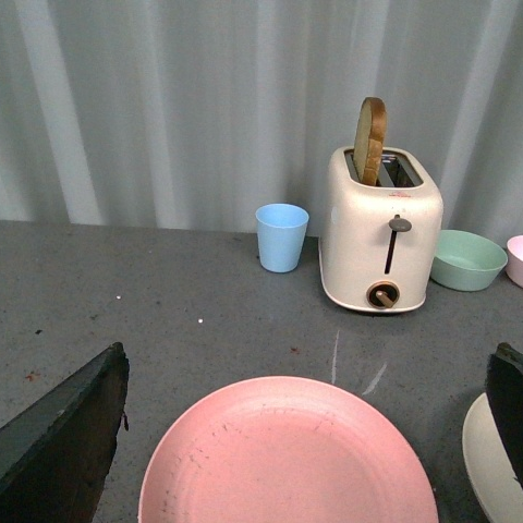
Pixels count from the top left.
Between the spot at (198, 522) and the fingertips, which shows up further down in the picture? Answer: The spot at (198, 522) is further down in the picture.
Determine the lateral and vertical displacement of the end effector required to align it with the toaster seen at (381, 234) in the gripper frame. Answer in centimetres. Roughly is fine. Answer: It's 13 cm right and 15 cm down.
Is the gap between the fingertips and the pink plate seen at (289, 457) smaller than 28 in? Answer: yes
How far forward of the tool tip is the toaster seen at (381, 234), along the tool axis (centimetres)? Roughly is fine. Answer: That'd be 38 cm.
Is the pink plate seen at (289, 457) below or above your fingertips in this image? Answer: In the image, the pink plate seen at (289, 457) is below the fingertips.
